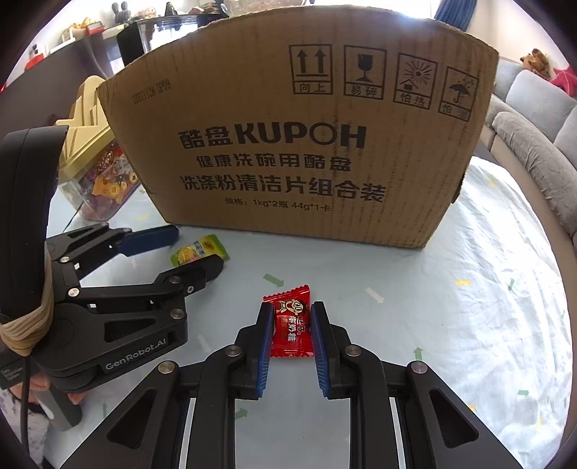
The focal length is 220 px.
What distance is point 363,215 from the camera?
0.135 m

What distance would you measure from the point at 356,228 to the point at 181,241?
0.147 m

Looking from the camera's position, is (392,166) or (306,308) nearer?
(392,166)

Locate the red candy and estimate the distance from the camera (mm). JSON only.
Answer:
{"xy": [291, 327], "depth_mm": 114}

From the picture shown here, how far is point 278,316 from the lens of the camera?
11.8 centimetres

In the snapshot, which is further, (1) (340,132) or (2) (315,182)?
(2) (315,182)

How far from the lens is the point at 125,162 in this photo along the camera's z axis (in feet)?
0.730

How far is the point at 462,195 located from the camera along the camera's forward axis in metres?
0.185

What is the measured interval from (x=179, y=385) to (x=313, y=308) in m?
0.073

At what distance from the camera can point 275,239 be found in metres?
0.172

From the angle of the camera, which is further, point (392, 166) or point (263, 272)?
point (263, 272)

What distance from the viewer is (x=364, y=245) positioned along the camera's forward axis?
161 mm

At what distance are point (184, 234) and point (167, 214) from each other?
0.083 feet

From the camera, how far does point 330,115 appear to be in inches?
3.36

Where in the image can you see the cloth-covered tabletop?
[487,288]

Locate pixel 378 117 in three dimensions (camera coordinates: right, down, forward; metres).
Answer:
(0.038, -0.057, 0.080)

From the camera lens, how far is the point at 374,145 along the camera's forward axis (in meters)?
0.093

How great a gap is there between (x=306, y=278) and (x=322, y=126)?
0.318 feet

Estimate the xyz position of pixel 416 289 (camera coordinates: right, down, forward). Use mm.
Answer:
(87, 29, 136)
